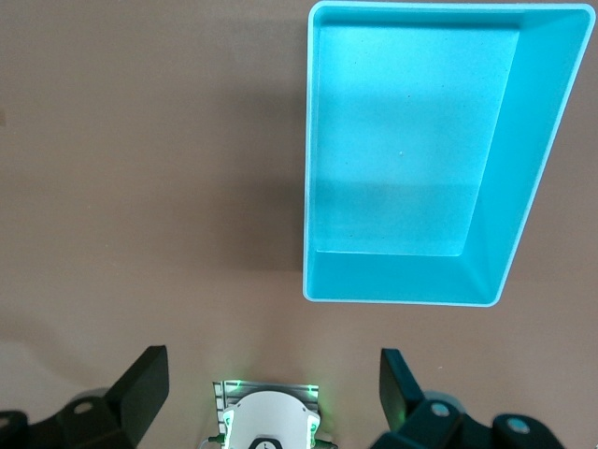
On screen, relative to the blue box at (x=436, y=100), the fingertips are lower.
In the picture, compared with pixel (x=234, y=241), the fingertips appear lower.
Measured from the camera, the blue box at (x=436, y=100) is 17.0in away.
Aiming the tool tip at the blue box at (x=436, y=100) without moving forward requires 6.9in to the right and 7.0in up.
